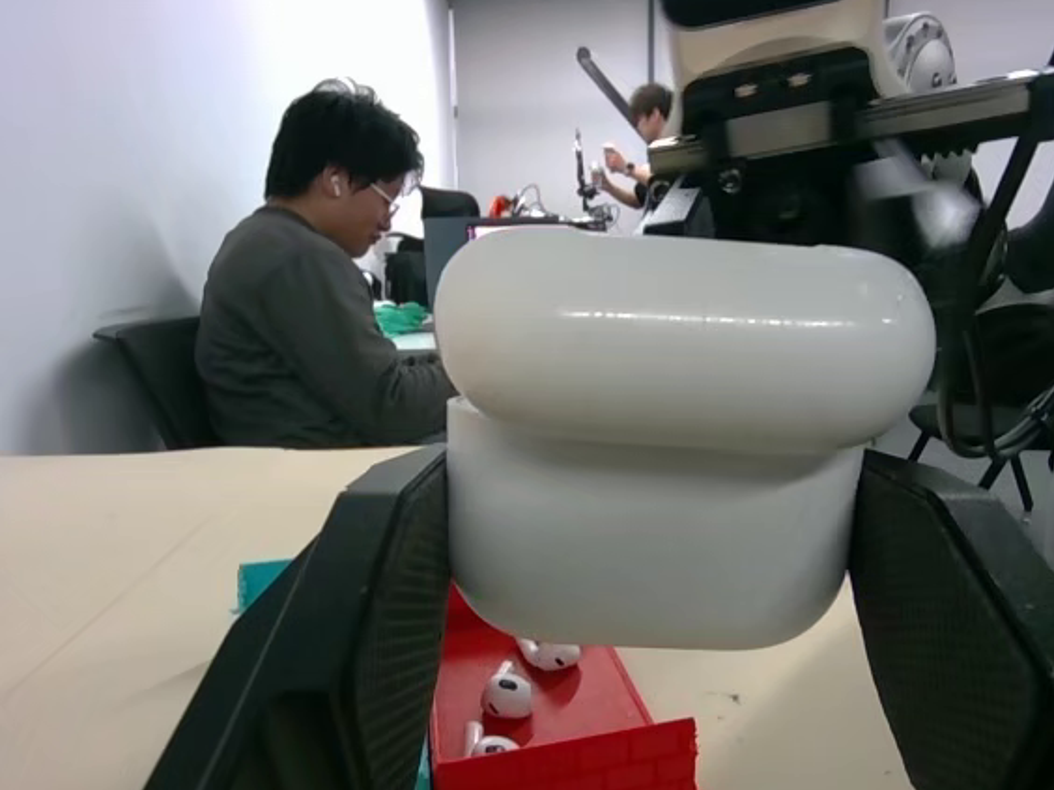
* **the white case width, estimated (meters):** 0.051
